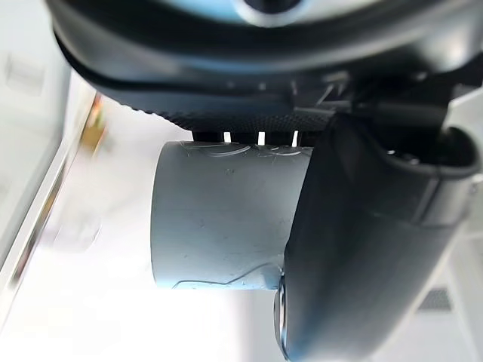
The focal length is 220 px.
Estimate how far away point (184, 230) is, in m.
0.084
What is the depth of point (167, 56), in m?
0.045
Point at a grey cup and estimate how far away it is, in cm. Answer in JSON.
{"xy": [219, 219], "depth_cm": 8.4}
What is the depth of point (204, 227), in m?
0.084
